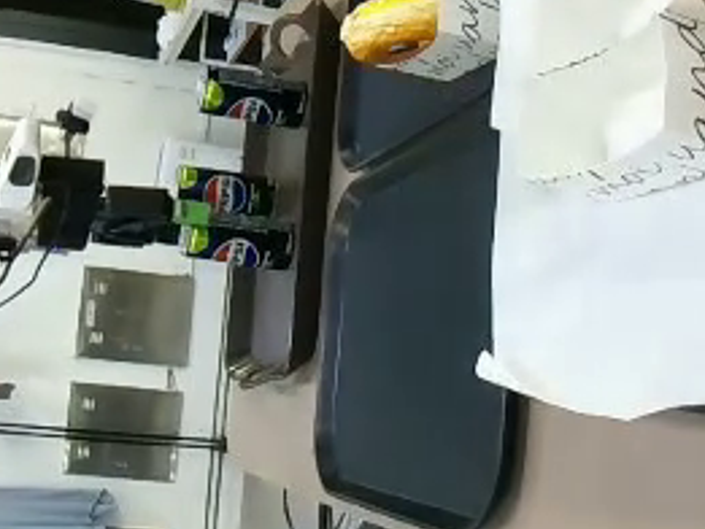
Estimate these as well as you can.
Operator: Which is at less depth: the surface at (398, 44) or the surface at (530, 47)?
Robot: the surface at (530, 47)
Operator: When you look at this photo, can you tell me which of the two, the surface at (241, 182) or the surface at (58, 52), is positioned farther away from the camera that took it?
Robot: the surface at (58, 52)
Operator: The surface at (555, 6) — depth?
Robot: 45.1 centimetres
Operator: How far is the surface at (41, 36) from where the picture was taken?
Robot: 412.0 centimetres
Operator: How far is the surface at (193, 303) from where the picture was taken?
Robot: 421.4 centimetres
Operator: So how far is the surface at (41, 36) from the surface at (58, 52)?
Robot: 10.5 centimetres
